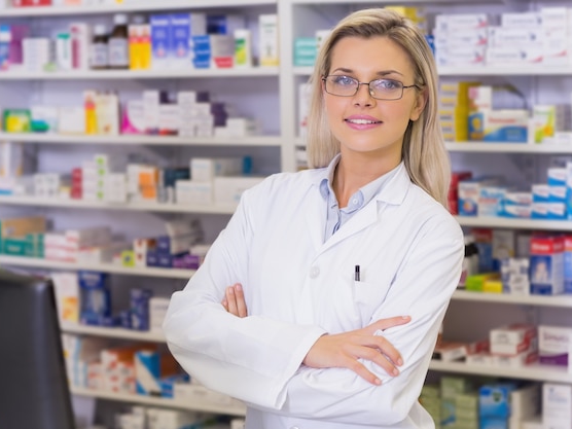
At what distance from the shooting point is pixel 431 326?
2244 millimetres

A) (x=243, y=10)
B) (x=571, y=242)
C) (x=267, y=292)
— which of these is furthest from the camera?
(x=243, y=10)

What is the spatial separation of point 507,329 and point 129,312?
1.83 meters

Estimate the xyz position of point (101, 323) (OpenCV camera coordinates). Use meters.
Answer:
(-0.90, 0.53, 5.06)

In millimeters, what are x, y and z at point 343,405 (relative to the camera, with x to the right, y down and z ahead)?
(118, 395, 2151)

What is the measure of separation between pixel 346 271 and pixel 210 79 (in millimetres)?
2921

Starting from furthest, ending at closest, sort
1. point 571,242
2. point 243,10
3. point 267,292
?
point 243,10
point 571,242
point 267,292

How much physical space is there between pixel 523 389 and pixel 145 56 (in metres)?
2.23

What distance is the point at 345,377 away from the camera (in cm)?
216

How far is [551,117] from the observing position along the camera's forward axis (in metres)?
4.00

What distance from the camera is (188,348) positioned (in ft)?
7.74

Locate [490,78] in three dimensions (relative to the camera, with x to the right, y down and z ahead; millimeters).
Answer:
(866, -576, 4423)

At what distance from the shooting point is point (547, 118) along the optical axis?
4000 mm

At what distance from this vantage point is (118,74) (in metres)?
4.83

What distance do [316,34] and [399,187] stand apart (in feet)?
7.27

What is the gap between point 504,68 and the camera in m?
4.01

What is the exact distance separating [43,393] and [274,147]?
3809 millimetres

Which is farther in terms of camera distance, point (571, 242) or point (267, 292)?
point (571, 242)

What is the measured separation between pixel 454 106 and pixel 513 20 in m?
0.40

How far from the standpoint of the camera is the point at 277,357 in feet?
7.25

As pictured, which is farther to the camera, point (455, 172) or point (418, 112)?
point (455, 172)

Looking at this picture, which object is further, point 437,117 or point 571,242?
point 571,242

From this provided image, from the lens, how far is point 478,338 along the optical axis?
4575 mm
